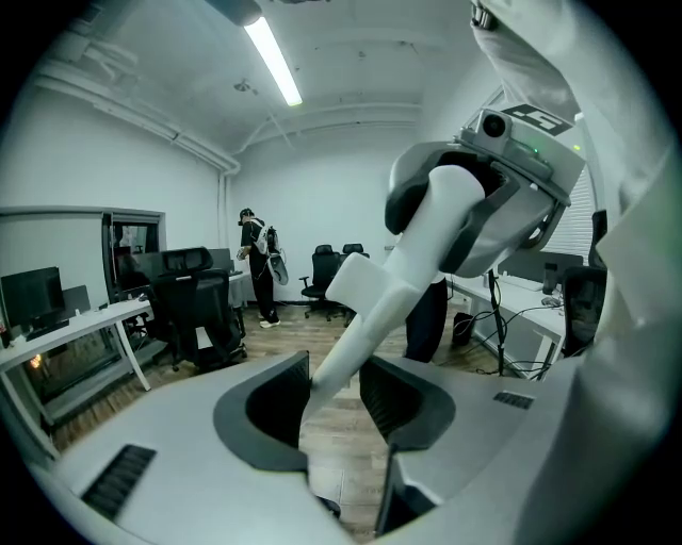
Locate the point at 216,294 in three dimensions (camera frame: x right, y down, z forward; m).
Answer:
(-0.779, 0.137, 0.887)

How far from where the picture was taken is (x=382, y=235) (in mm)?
2681

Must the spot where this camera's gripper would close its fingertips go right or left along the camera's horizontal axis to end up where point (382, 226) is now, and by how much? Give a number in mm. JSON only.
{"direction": "right", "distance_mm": 742}

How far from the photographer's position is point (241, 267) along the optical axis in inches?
114.86

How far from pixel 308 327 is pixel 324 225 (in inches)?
67.71

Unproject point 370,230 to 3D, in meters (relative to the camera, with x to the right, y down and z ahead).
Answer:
(0.549, -0.736, 2.689)

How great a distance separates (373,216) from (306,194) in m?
1.260

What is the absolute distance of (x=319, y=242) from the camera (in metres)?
2.814

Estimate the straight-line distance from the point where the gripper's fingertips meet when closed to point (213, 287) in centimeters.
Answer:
109.3

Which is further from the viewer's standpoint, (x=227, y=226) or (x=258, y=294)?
(x=227, y=226)

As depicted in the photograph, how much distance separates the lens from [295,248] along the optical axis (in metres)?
2.867

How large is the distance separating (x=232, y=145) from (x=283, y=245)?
2266 millimetres

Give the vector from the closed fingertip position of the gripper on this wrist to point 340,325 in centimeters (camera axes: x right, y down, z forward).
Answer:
(2.2, 68.4, 209.3)

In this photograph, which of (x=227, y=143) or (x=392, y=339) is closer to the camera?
(x=392, y=339)

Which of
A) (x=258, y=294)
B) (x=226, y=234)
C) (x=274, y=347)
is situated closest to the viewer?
(x=274, y=347)

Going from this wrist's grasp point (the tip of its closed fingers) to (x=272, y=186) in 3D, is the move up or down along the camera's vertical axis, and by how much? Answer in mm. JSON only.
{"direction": "up", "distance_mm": 1689}

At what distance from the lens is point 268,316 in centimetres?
224.4

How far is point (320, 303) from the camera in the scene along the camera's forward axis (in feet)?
9.487

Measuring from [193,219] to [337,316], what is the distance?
2.795 m

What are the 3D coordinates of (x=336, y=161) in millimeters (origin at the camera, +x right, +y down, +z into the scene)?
(-38, -2017, 2554)

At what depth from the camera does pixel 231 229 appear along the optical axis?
285.7 cm

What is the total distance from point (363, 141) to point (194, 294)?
10.951 ft

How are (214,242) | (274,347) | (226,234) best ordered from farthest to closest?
(226,234)
(214,242)
(274,347)

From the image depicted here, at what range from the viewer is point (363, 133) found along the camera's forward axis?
2.423 metres

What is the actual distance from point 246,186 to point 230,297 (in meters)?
2.215

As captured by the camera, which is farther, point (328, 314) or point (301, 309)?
point (301, 309)

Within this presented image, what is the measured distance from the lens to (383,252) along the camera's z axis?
2724 mm
